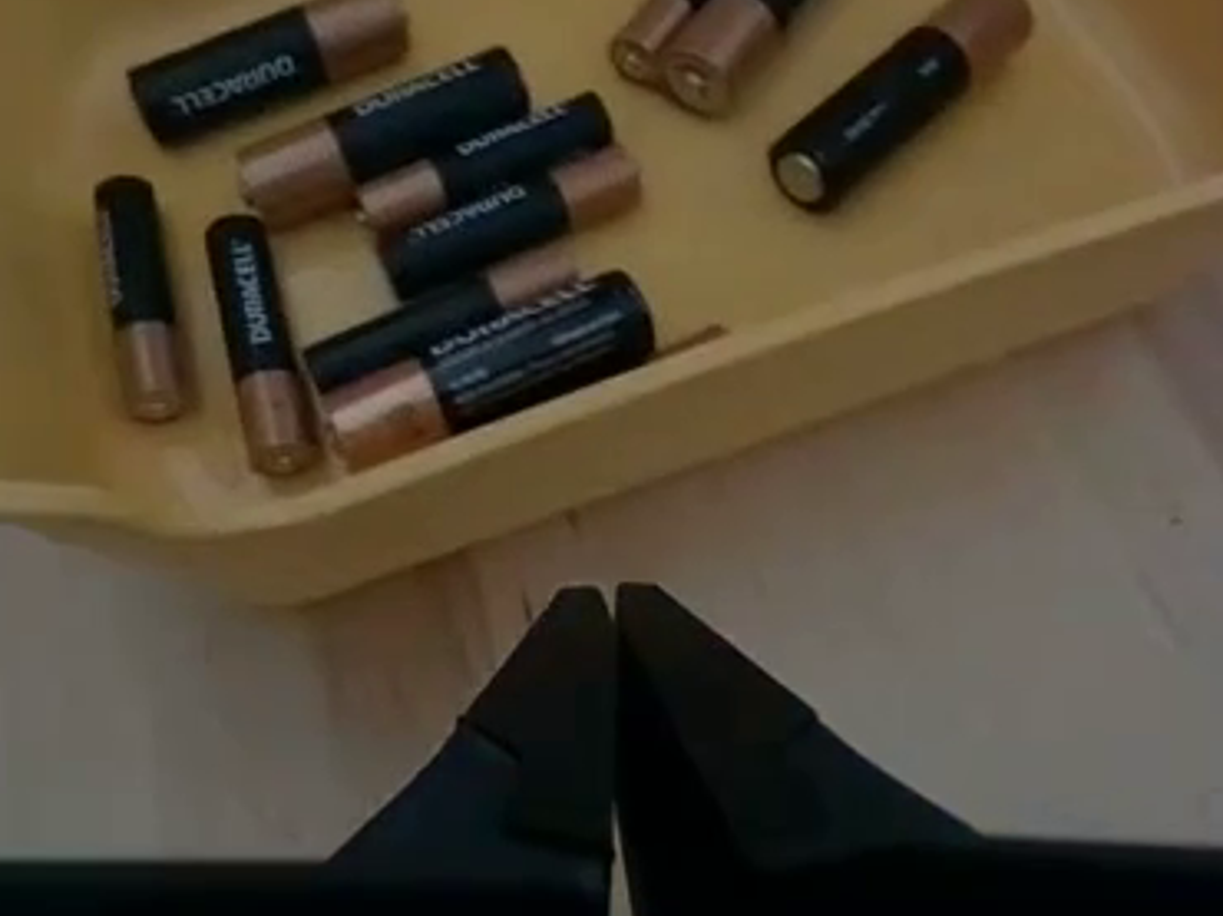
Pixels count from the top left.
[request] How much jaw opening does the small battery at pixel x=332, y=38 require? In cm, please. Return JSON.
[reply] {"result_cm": 1.4}
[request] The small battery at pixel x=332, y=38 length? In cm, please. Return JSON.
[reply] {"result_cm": 4.9}
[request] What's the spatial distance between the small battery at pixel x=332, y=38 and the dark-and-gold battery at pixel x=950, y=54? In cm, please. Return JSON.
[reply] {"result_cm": 10.2}
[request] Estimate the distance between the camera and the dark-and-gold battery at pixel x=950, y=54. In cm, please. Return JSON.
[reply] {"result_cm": 17.1}
